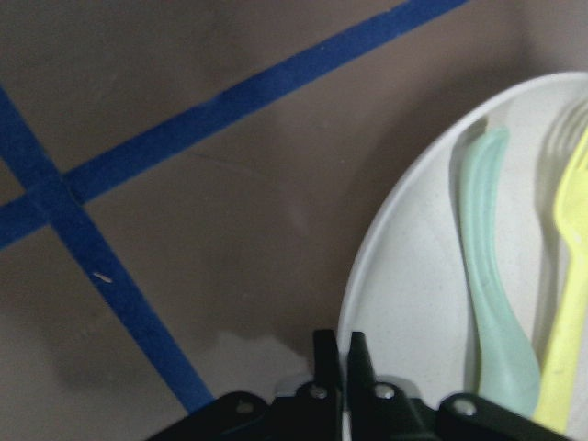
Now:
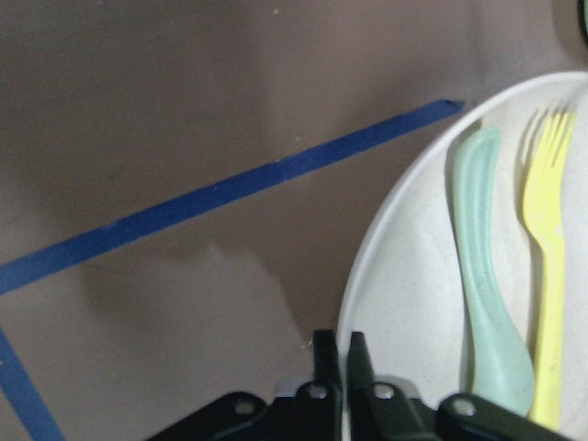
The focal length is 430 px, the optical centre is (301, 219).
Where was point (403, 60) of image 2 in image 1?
out of view
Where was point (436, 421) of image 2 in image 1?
on the gripper
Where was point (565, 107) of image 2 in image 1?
out of view
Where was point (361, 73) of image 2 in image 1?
out of view
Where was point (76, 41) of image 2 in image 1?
out of view
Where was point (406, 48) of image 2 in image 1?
out of view
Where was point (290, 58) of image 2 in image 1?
out of view
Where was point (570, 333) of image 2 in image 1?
out of view
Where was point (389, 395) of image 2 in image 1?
on the gripper
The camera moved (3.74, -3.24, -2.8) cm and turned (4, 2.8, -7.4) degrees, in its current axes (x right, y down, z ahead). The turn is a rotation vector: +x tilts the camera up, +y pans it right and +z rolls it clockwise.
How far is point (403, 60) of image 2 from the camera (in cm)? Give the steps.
Match in image 1: out of view, so can't triangulate
Estimated depth ≈ 20.1 cm
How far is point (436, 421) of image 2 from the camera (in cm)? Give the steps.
Match in image 1: it moves with the camera, so can't triangulate
Estimated depth ≈ 10.0 cm
